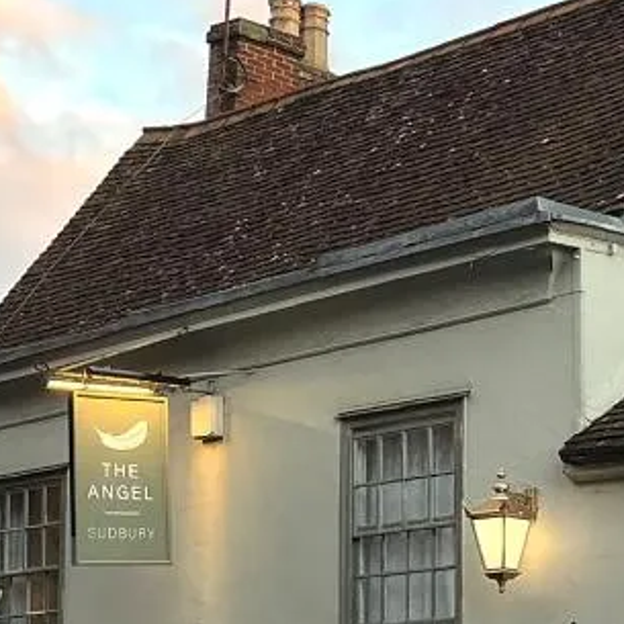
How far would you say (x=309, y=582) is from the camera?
1556 centimetres

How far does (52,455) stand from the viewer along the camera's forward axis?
709 inches

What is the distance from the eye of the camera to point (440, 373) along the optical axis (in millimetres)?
14906

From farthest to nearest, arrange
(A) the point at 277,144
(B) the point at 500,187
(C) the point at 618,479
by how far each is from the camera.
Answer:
(A) the point at 277,144 > (B) the point at 500,187 > (C) the point at 618,479

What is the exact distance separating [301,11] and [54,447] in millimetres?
7698

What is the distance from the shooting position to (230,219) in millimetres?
18722

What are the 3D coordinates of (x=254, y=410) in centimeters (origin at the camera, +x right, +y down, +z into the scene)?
(-46, 79, 1635)

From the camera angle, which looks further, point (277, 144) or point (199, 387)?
point (277, 144)

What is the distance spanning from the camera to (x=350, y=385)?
1554cm

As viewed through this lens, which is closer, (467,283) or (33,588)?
(467,283)

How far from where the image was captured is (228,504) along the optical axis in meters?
16.4

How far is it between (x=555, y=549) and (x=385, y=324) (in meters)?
2.40

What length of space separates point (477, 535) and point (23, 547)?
588 centimetres

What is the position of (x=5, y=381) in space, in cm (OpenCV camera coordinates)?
(-275, 63, 1835)

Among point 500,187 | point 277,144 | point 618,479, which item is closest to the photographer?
point 618,479

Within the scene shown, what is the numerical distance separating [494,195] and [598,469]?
306cm

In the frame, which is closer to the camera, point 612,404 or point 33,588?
point 612,404

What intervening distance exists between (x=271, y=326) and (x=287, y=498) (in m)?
1.39

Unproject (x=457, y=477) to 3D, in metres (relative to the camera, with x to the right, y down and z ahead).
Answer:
(1.06, 1.20, 14.71)

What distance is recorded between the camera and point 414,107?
18.6 meters

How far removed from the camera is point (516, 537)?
544 inches

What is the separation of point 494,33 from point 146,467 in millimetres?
5609

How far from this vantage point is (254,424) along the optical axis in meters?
16.3
